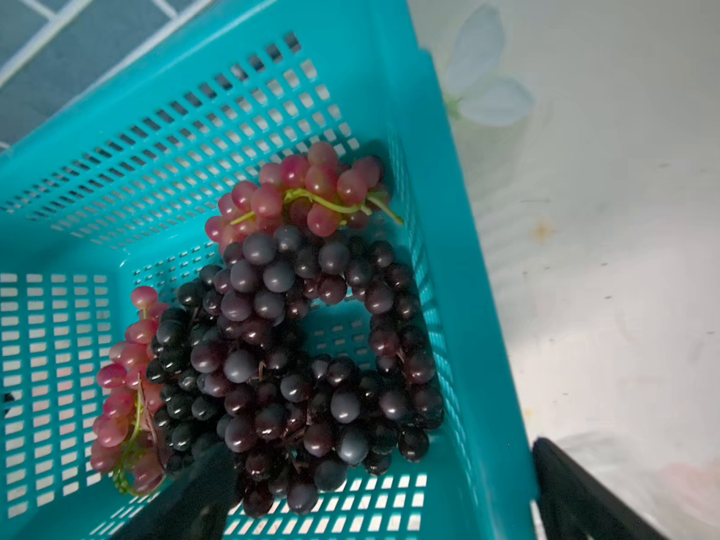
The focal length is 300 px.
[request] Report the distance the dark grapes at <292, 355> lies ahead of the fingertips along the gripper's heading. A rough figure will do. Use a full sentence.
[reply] The dark grapes at <292, 355> lies ahead of the gripper tips, along the gripper axis, by 9 cm.
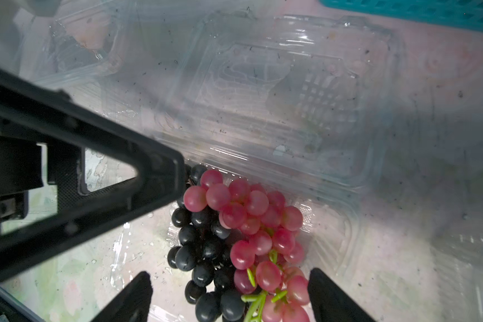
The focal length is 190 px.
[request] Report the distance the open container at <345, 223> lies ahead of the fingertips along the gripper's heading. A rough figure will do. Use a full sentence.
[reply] The open container at <345, 223> lies ahead of the gripper tips, along the gripper axis, by 7 cm.
